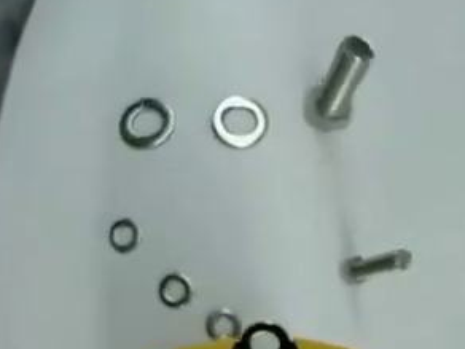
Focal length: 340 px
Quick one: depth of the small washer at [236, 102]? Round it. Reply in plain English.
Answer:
The camera is 22 cm from the small washer at [236, 102].
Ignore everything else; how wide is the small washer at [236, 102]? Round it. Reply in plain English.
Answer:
I'd put it at 3 cm.
